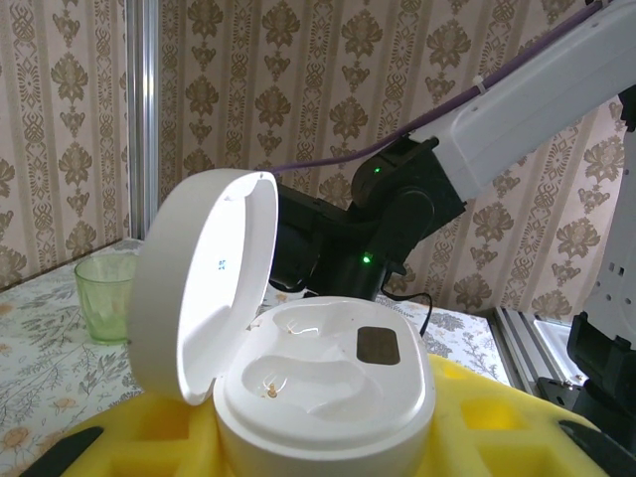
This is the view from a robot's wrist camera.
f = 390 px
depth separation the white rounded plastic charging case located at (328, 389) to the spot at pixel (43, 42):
48.0 cm.
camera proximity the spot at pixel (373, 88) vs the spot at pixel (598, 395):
The spot at pixel (598, 395).
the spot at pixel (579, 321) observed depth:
40.0 cm.
